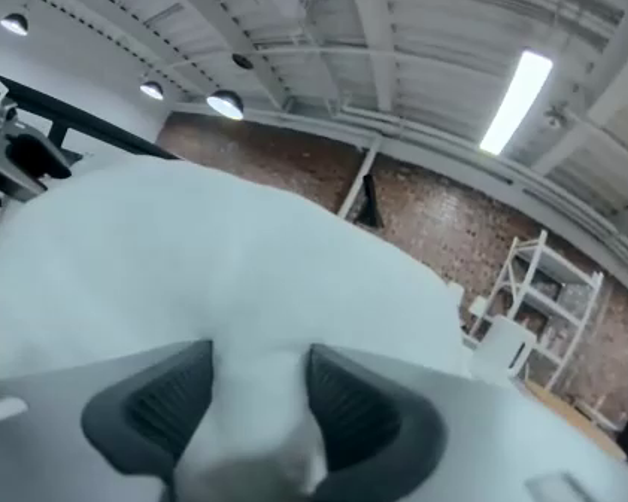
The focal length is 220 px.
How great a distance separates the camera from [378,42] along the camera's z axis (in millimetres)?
1586

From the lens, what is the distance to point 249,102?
3.88 meters

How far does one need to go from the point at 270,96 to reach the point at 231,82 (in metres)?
1.31

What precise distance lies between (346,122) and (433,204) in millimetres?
1685

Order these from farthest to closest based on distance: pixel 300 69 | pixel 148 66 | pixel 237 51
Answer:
pixel 148 66 > pixel 300 69 > pixel 237 51

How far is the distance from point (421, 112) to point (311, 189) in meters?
1.86

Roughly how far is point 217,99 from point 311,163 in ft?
5.49

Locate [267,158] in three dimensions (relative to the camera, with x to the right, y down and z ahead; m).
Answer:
(-0.759, -1.611, 3.658)

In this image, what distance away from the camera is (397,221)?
9.609 feet

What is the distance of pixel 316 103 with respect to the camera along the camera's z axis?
345.6cm

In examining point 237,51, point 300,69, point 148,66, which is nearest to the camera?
point 237,51

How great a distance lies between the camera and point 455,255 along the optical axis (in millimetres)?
2673

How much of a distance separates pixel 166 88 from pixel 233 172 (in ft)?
11.55

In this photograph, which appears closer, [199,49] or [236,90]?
[199,49]

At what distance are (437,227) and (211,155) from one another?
4259 mm

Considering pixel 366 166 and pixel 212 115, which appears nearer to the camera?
pixel 366 166

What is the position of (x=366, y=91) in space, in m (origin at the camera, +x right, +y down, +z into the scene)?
(0.788, -2.092, 2.660)

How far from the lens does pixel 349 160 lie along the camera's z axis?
10.484ft

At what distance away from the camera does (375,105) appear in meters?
2.86

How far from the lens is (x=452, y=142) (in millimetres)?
2440

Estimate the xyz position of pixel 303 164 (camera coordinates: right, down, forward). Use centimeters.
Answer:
(-13.2, -136.5, 343.3)

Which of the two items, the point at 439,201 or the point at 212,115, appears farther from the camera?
the point at 212,115

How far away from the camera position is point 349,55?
2122mm
